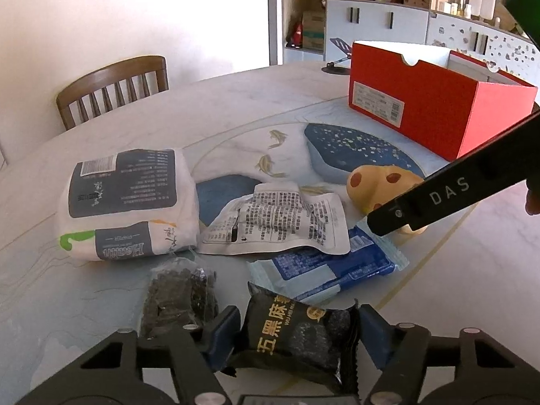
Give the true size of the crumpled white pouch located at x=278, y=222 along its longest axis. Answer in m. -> 0.103 m.
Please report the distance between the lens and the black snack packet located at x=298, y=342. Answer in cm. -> It's 12.9 cm away.
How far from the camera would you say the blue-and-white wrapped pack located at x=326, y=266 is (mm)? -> About 189 mm.
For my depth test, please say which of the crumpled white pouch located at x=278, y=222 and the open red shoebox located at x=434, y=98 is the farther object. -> The open red shoebox is farther.
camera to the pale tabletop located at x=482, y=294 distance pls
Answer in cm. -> 18.8 cm from the camera.
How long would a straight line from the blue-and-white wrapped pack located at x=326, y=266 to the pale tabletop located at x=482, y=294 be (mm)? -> I get 120 mm.
